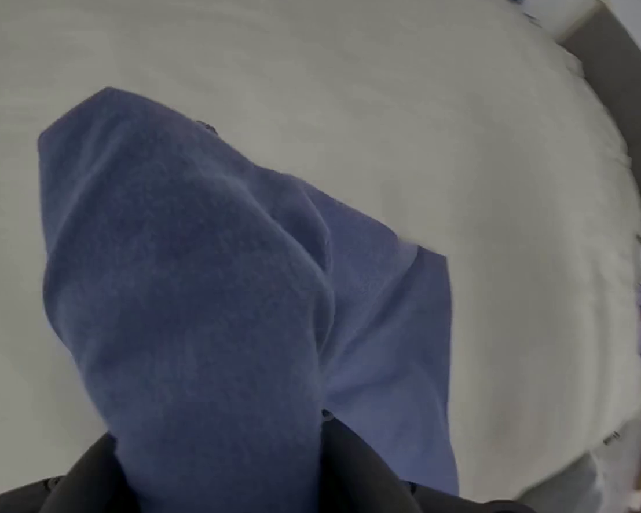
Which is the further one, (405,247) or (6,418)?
(405,247)

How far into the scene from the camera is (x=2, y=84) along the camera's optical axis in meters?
0.126

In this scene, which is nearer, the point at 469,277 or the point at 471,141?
the point at 469,277

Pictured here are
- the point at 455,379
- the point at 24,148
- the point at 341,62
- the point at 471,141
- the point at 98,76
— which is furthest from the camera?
the point at 471,141

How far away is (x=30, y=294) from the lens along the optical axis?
4.73 inches

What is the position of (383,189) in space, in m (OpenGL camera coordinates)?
(0.046, 0.047, -0.235)

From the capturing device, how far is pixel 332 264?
181 millimetres

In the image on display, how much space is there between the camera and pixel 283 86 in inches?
8.65

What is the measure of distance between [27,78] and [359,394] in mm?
300

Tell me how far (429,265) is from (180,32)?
0.832 ft

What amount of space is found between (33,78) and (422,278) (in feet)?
0.990

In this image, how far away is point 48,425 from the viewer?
4.33 inches

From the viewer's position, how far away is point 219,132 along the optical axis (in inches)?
7.42

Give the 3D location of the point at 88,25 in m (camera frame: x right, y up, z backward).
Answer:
(-0.160, 0.179, -0.162)

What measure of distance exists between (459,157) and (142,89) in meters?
0.273

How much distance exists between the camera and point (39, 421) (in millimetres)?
108

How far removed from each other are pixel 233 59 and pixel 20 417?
0.268 meters

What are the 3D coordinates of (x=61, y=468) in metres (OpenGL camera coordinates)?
(-0.123, -0.113, -0.107)

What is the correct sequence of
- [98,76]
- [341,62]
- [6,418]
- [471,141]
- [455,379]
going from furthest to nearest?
[471,141]
[341,62]
[455,379]
[98,76]
[6,418]

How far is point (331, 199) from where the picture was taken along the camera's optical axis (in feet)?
0.685

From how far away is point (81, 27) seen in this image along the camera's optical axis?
15.9 centimetres

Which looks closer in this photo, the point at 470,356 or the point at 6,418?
the point at 6,418

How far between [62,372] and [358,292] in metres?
0.166
